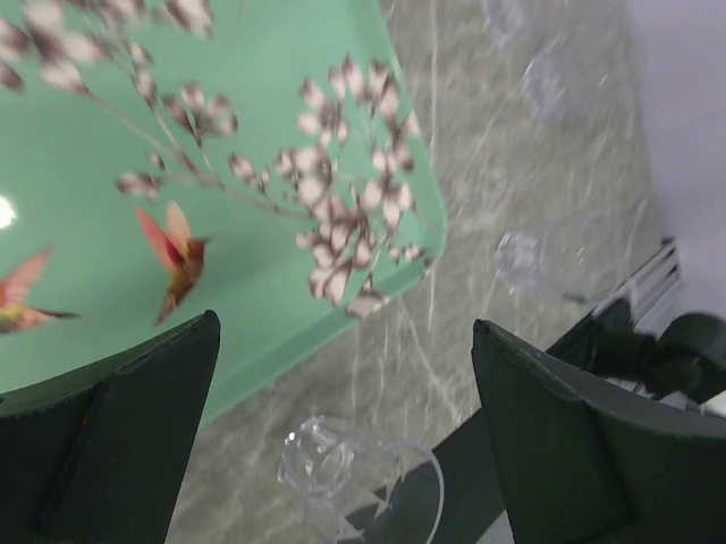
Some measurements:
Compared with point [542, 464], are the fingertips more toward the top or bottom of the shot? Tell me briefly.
The fingertips are closer to the top edge than point [542, 464].
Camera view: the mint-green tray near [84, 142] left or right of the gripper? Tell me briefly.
Left, judging by the image.
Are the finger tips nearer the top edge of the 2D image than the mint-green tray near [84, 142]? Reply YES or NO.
NO.
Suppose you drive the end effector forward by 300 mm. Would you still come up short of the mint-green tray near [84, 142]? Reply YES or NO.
NO
